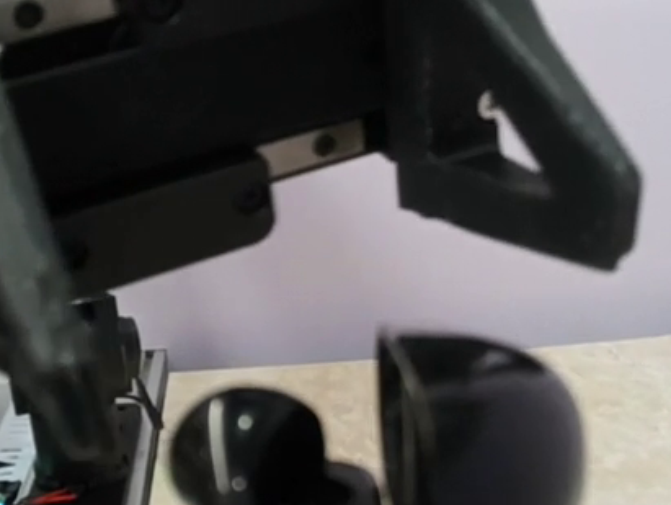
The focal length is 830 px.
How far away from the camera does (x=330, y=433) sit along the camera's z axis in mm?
649

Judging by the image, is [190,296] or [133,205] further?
[190,296]

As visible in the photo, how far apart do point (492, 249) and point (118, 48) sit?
2.231 feet

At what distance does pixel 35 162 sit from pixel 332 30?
0.064m

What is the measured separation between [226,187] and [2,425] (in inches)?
22.65

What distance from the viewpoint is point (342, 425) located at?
2.172 feet

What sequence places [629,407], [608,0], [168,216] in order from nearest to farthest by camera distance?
[168,216] < [629,407] < [608,0]

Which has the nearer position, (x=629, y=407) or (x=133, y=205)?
(x=133, y=205)

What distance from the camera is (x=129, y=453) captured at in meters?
0.603

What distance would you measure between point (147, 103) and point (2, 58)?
3.0cm

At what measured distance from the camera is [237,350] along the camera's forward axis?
80.9 centimetres

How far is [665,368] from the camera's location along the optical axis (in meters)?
0.735

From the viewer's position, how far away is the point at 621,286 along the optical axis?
33.06 inches

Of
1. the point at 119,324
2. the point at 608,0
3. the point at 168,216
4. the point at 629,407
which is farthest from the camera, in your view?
the point at 608,0

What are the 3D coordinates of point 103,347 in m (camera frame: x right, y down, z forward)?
(-0.150, 0.062, 0.525)

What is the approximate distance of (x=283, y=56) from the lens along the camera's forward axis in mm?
163

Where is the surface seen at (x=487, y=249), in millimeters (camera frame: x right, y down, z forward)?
(148, -3, 805)

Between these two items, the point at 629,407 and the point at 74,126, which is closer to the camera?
the point at 74,126

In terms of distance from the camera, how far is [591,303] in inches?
33.07

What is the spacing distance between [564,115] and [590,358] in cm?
68.2

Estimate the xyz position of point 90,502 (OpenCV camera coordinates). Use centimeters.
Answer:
(-16.6, 17.1, 54.2)

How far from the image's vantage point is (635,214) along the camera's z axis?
0.117 m

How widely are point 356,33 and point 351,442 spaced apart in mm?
506
